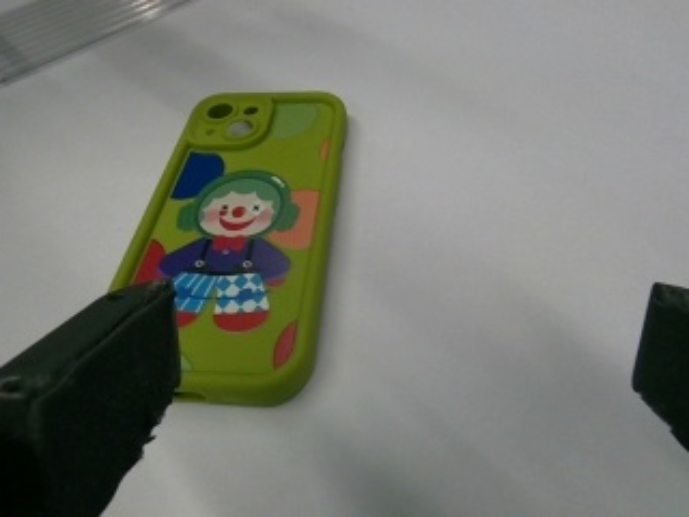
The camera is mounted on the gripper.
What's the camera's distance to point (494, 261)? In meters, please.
0.174 meters
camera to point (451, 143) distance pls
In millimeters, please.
217 millimeters
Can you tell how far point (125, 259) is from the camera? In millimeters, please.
176 millimeters
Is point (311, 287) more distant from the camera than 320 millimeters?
nope
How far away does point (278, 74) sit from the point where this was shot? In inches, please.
10.5 inches
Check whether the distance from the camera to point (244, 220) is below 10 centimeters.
nope
